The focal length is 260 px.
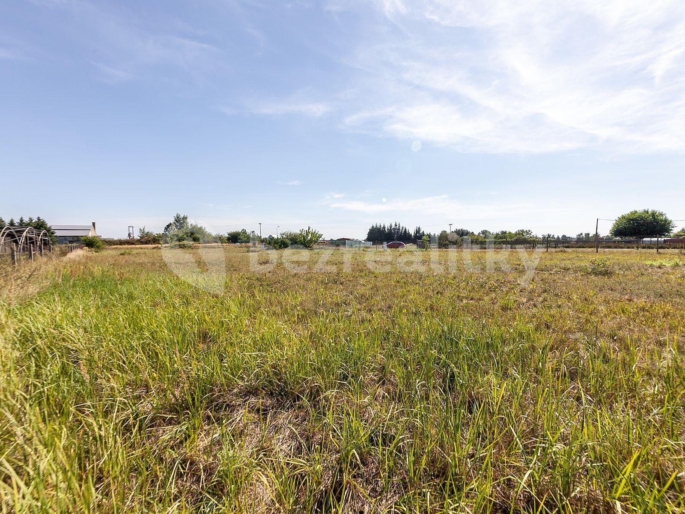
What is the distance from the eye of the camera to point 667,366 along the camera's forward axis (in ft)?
6.38

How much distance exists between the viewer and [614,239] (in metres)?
39.1

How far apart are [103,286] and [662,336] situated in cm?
910

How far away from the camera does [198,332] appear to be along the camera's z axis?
3.25 meters

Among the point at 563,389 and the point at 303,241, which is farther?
the point at 303,241

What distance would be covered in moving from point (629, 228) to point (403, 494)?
177 feet

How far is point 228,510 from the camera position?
4.09 ft

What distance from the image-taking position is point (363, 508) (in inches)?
55.1

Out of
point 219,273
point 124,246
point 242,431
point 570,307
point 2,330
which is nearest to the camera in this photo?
point 242,431

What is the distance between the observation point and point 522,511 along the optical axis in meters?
1.23

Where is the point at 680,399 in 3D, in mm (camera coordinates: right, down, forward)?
(2441, 1032, 1800)

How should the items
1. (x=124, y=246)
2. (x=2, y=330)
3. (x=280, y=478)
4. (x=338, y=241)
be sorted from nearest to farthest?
1. (x=280, y=478)
2. (x=2, y=330)
3. (x=124, y=246)
4. (x=338, y=241)

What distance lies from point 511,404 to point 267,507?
171 cm

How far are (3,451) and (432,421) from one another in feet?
7.81

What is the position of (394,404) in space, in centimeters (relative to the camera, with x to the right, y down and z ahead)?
(40, 112, 199)

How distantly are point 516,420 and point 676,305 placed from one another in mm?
5267

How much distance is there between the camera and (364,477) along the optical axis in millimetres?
1524

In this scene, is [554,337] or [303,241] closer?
[554,337]

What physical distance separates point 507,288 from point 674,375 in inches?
176

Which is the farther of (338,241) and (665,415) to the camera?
(338,241)

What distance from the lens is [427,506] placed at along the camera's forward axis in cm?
124

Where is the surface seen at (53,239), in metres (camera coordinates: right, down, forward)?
(-19.33, -1.14, 18.66)

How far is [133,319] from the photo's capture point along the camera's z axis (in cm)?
335
